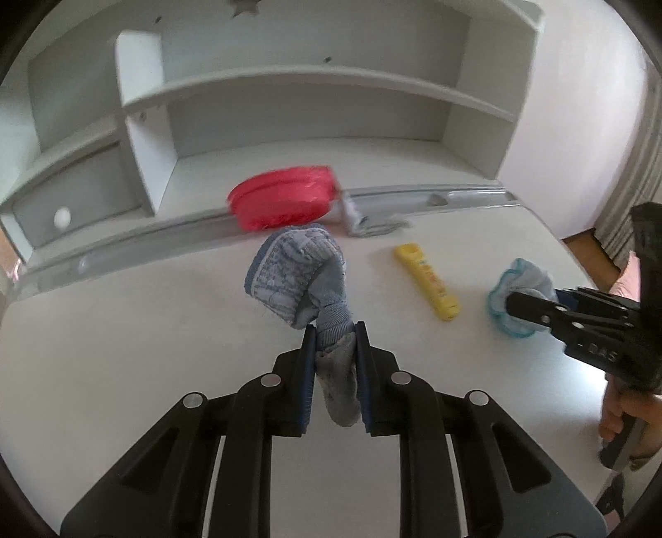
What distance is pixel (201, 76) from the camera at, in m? 0.192 meters
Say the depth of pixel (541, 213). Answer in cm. 81.5 centimeters
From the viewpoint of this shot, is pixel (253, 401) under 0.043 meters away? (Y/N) N
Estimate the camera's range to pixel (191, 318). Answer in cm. 15.3 centimeters
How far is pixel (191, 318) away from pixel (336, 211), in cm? 15.7 centimeters
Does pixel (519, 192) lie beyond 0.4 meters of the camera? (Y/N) Y
